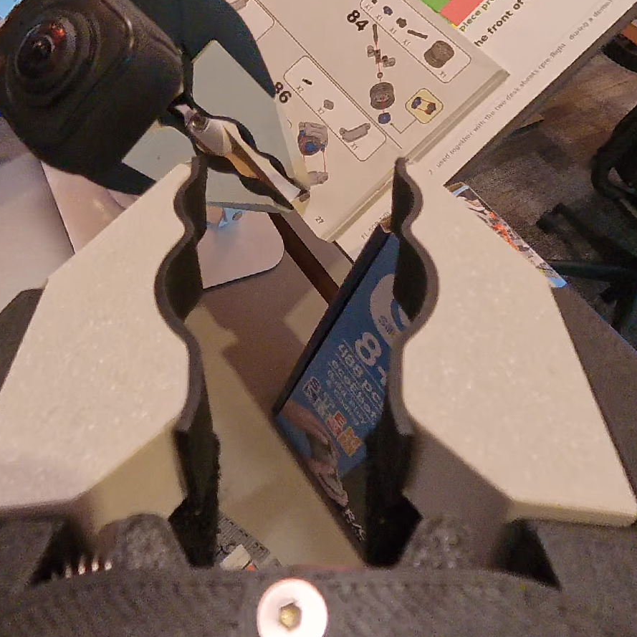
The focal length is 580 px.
Q1. Check which of the spot at pixel (303, 10) and the spot at pixel (485, 253) is farther from the camera. Return JSON.
A1. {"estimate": "spot at pixel (303, 10)"}

Q2. The spot at pixel (289, 342) and the blue box located at (345, 359): which is further from the camera? Return JSON.
A2. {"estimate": "spot at pixel (289, 342)"}

Q3. Guess how far the spot at pixel (68, 186) is from the lens. (Unit: millimetres) Return JSON.
A3. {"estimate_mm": 462}

